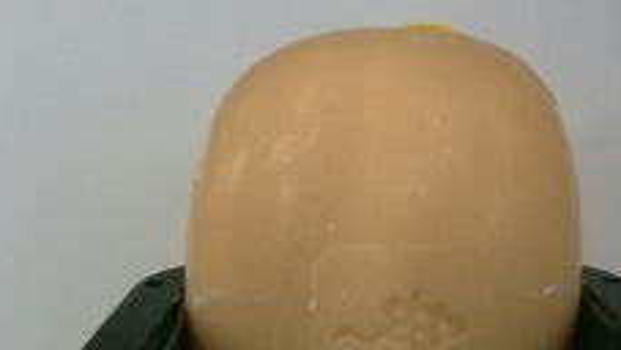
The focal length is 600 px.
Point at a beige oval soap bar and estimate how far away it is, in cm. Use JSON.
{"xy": [384, 252], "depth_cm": 7.2}
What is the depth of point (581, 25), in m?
0.205
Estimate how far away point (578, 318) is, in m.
0.088
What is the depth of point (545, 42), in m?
0.206
